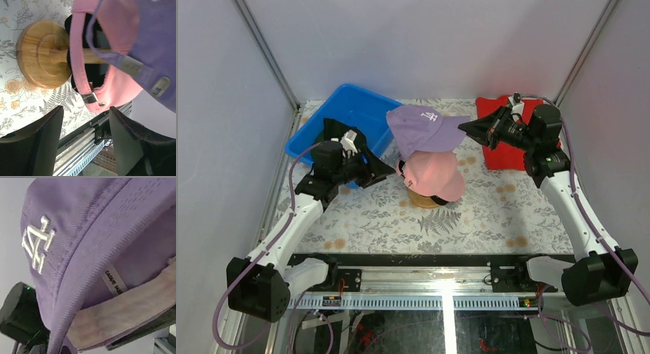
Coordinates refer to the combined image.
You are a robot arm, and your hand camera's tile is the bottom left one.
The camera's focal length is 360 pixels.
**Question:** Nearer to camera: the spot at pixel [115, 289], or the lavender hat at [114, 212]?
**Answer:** The lavender hat at [114, 212].

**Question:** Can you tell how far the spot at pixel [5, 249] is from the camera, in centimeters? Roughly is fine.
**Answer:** 83 centimeters.

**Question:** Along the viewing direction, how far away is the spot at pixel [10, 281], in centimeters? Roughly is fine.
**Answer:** 85 centimeters.

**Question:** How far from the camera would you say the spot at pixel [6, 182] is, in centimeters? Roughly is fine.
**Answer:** 80 centimeters.

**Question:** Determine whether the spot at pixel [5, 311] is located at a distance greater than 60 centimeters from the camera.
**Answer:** No.

